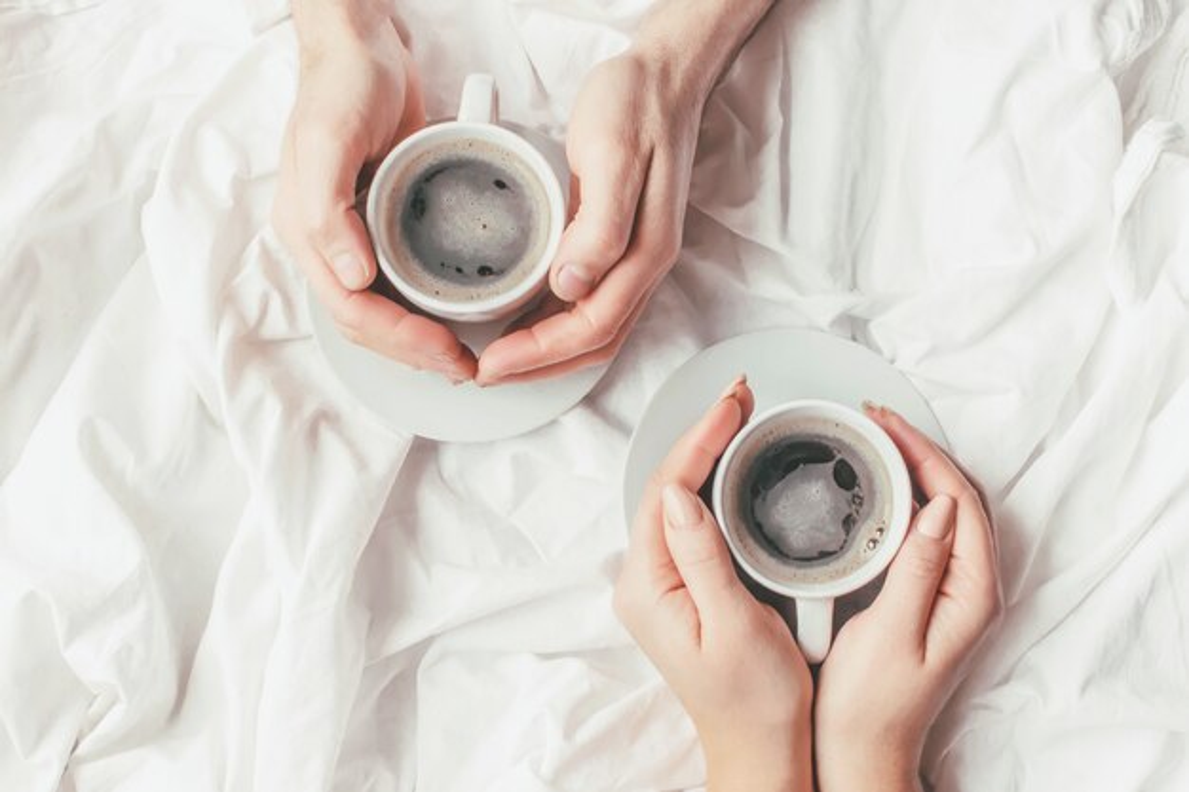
**distance the white saucer located at (772, 386) and the white coffee cup located at (861, 574)
A: 3 in
B: 4 in
C: 2 in**
B

**Checking: how far is the spot at pixel (337, 405) from my camera right now?
A: 79 in
B: 8 in
C: 17 in
D: 37 in**
D

**Estimate the distance that separates the spot at pixel (337, 405) and the spot at pixel (1015, 608).
A: 20 in
B: 12 in
C: 7 in**
B

**Depth to the white coffee cup located at (861, 574), please.
A: 33 in
B: 17 in
C: 66 in
D: 8 in**
A

**What's the range from the camera to the white saucer located at (772, 386)?
A: 63 in
B: 36 in**
B

**How far is the spot at pixel (399, 631) from me, looking through this camera?
A: 36 in
B: 142 in
C: 72 in
D: 18 in**
A

**How far apart, point to point, are the spot at pixel (399, 631) and the spot at pixel (855, 365)?
A: 3 in
B: 9 in
C: 5 in
D: 2 in**
B

**Taking 56 in as the threshold, is the spot at pixel (855, 365) beyond it from the camera?
A: No
B: Yes**
A

